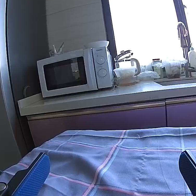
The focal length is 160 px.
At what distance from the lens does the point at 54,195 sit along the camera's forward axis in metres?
0.24

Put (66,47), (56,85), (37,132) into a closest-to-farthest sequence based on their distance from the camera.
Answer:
(37,132) → (56,85) → (66,47)

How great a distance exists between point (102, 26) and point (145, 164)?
46.29 inches

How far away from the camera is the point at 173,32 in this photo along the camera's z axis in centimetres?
123.1

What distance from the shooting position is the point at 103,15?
47.66 inches

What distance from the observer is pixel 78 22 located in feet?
4.06

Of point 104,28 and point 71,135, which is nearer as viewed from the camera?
point 71,135

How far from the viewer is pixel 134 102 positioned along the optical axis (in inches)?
28.01

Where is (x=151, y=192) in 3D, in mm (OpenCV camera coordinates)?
(85, 154, 218)

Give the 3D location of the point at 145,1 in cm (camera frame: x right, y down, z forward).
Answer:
(40.8, -89.4, 122.4)

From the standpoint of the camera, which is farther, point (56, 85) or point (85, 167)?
point (56, 85)

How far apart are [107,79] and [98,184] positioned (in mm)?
712

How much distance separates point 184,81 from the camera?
40.36 inches

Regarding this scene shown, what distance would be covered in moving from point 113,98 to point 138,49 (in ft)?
2.55

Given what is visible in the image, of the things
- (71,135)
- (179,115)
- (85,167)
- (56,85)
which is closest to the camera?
(85,167)

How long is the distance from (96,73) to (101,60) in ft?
0.28

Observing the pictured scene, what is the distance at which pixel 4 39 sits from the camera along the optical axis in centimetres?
72.5

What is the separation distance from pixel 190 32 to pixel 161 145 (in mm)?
1328

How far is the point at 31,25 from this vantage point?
1014 mm

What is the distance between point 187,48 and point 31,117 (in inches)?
47.87

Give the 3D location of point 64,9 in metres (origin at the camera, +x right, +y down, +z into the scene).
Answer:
(-0.304, -0.781, 1.229)

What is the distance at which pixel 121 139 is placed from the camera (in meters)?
0.44

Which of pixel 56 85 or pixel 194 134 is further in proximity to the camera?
pixel 56 85
